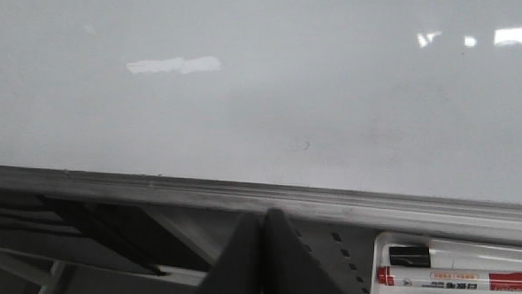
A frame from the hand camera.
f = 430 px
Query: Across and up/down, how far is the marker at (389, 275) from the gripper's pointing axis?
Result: Right: 0.10 metres, down: 0.16 metres
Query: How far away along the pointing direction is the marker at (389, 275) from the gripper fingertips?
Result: 0.18 metres
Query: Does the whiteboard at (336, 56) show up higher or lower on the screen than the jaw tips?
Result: Higher
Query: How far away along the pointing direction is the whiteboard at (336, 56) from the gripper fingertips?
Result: 0.12 metres
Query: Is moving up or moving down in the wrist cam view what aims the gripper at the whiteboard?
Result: Up
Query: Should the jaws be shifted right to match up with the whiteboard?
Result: Yes
